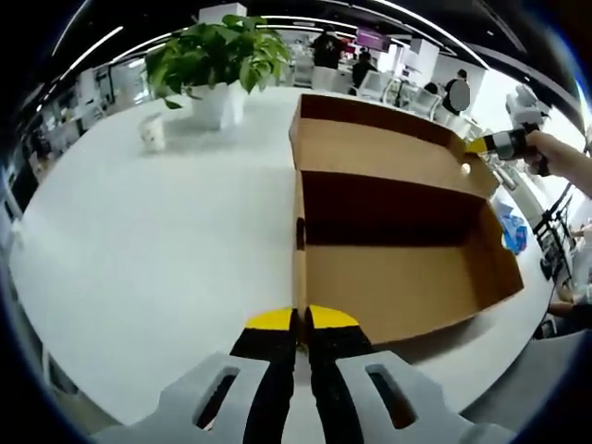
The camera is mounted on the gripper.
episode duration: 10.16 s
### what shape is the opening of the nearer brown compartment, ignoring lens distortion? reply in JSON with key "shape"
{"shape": "rectangular"}

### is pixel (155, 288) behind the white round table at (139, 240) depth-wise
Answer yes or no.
No

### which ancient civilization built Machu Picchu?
The Inca

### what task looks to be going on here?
Someone seems to be using a hand-held gripper to handle a small white item at the far side of an open box.

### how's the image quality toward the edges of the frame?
Dark corners, strong fisheye distortion

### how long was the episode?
The episode lasted 10.16 s.

